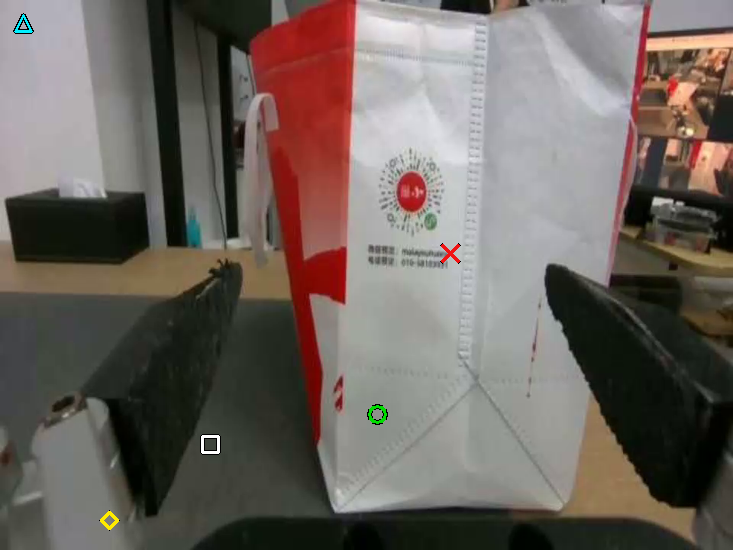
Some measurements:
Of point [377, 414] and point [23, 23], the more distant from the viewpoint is point [23, 23].
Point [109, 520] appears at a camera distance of 2 inches.
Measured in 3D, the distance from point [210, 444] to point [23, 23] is 33 inches.
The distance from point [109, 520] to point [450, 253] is 9 inches.
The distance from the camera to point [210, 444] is 14 inches.
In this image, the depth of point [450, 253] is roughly 10 inches.
